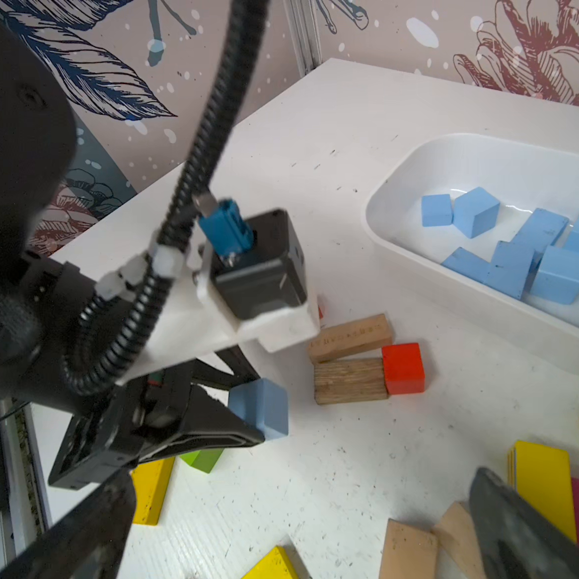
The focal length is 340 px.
**Question:** Can you confirm the jaws are lined up with the white bin at (x=396, y=196) to within 2 in?
A: Yes
B: No
**Answer:** B

**Question:** Robot, how far forward along the tool axis is the white bin at (x=396, y=196) from your fingertips?
A: 17.9 in
B: 11.9 in
C: 7.9 in
D: 5.3 in
**Answer:** B

